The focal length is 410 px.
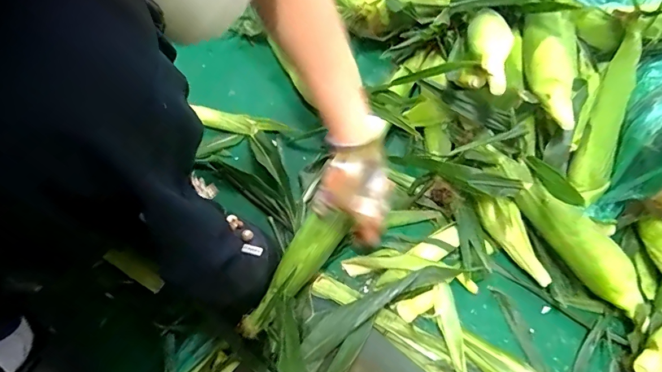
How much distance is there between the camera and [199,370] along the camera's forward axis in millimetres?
486

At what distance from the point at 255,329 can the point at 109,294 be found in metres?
0.213

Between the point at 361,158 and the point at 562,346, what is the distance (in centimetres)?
35.7

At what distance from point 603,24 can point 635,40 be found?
0.059 meters

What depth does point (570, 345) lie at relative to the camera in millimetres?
521

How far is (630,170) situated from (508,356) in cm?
30.3

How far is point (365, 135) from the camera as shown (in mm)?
426

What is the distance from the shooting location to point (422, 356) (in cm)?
50.7

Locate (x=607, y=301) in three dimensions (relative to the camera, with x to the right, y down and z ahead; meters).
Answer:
(0.356, 0.149, 0.536)

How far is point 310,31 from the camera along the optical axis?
1.299 feet

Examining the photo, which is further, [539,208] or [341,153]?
[539,208]

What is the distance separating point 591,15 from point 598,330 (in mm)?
460

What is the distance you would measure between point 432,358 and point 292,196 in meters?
0.284

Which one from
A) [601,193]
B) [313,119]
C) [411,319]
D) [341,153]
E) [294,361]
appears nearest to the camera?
[294,361]

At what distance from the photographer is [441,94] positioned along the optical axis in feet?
2.044

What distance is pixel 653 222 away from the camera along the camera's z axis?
0.555 m

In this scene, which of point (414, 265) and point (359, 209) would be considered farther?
point (414, 265)

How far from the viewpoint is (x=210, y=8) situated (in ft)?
0.962

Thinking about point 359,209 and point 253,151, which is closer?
point 359,209

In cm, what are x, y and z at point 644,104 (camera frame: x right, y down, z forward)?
(42.0, -11.0, 55.9)

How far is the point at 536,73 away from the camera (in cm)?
58.0

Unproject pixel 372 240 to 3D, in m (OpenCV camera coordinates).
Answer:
(0.050, 0.066, 0.502)

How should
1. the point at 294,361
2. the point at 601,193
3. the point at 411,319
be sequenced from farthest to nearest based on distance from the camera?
the point at 601,193 > the point at 411,319 > the point at 294,361
